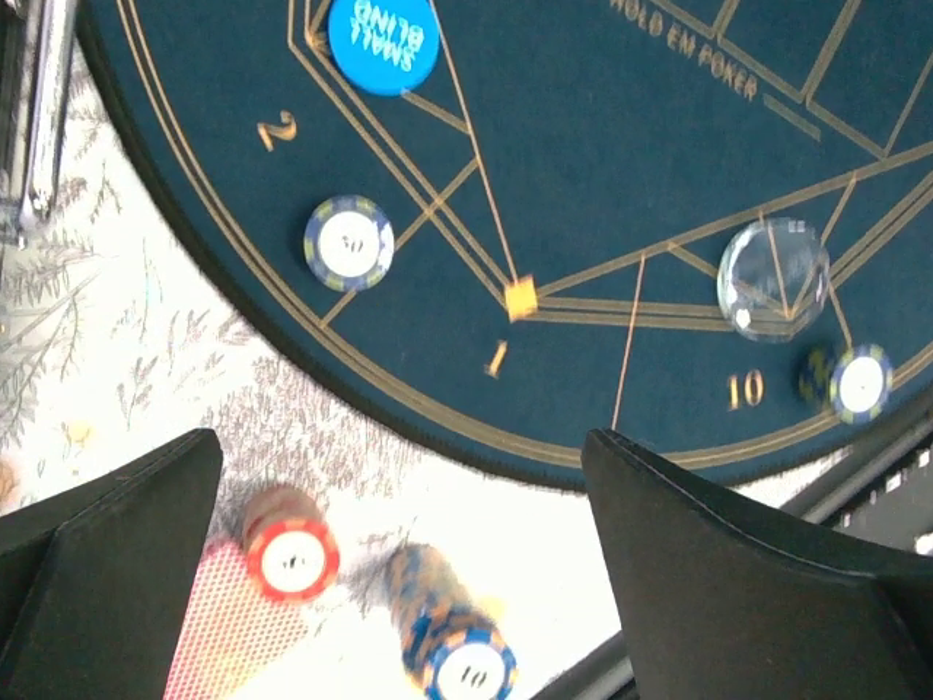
Moving forward 4.3 inches along where it's aimed, does the hand stay short of the blue disc at (382, 29)? Format: JSON
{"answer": true}

Tell me whether the blue disc at (382, 29) is left or right of the end effector. Format: JSON
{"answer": "left"}

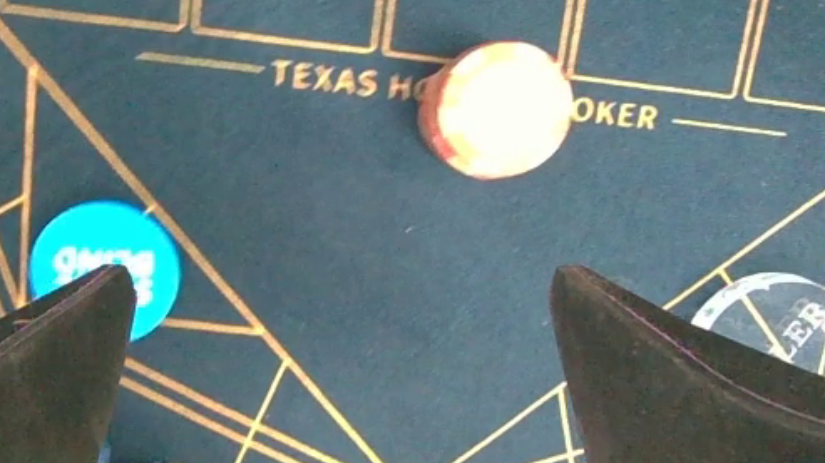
Tell me whether the blue small-blind disc is left or right of the end effector. Format: JSON
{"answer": "left"}

